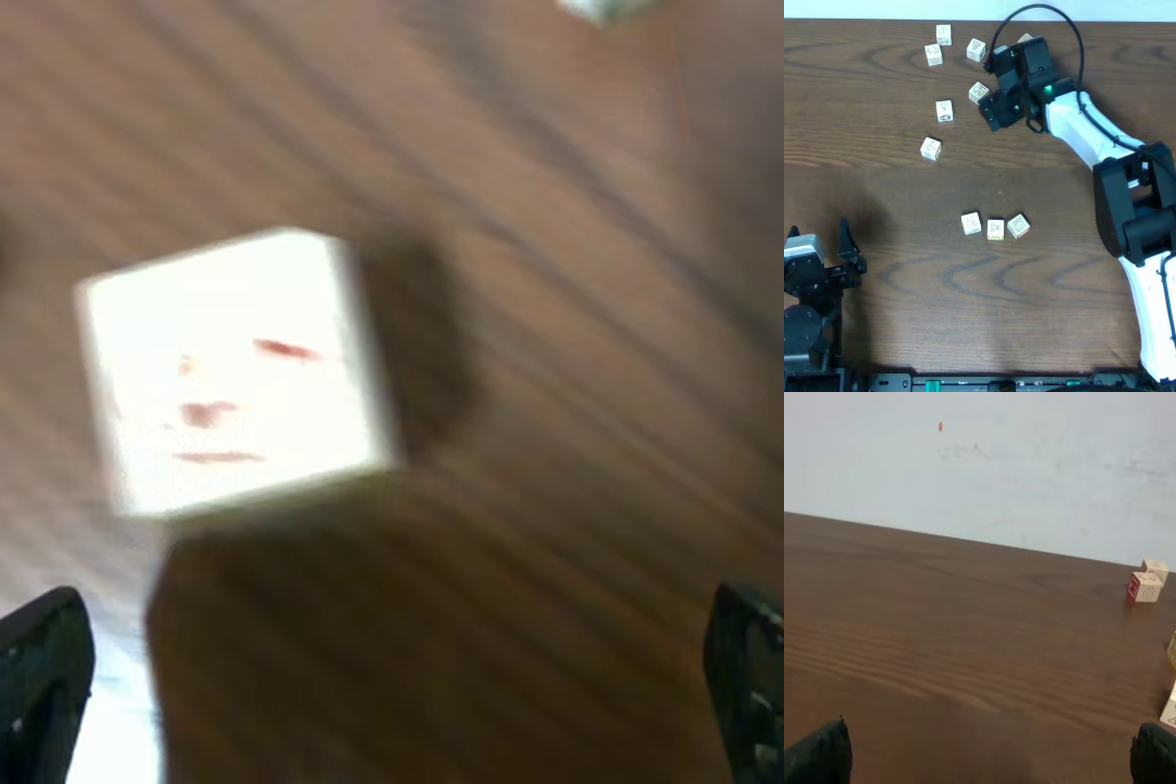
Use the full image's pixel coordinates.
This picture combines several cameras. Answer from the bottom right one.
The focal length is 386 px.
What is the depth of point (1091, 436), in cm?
51.4
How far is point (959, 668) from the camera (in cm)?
36.5
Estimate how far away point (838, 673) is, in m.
0.345
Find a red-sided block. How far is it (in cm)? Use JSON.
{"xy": [1141, 586], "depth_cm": 48.6}
